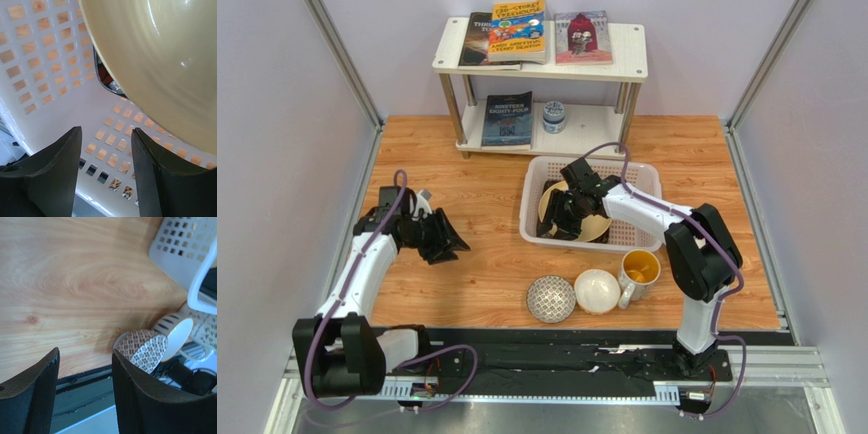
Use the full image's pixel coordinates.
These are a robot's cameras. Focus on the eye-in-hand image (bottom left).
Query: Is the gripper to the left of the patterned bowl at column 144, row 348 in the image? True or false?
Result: true
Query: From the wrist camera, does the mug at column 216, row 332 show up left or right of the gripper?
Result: right
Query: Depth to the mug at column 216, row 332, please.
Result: 0.402 m
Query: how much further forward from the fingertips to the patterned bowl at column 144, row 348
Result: 0.095 m
